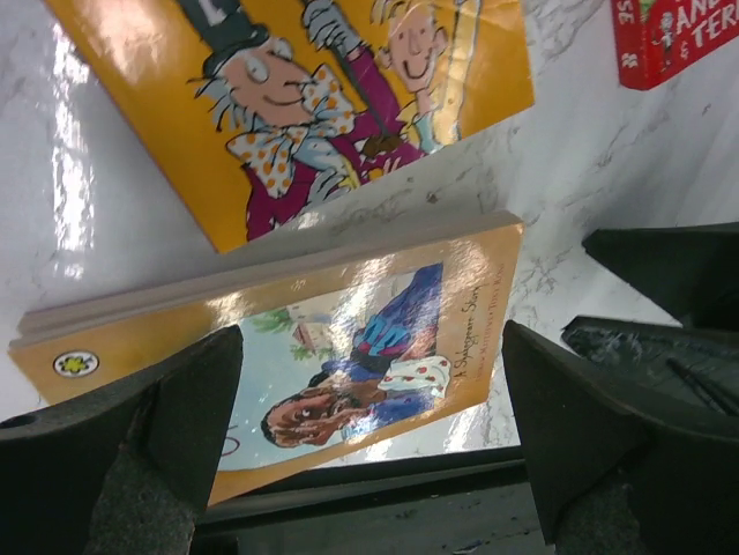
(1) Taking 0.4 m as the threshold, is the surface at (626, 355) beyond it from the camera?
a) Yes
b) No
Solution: b)
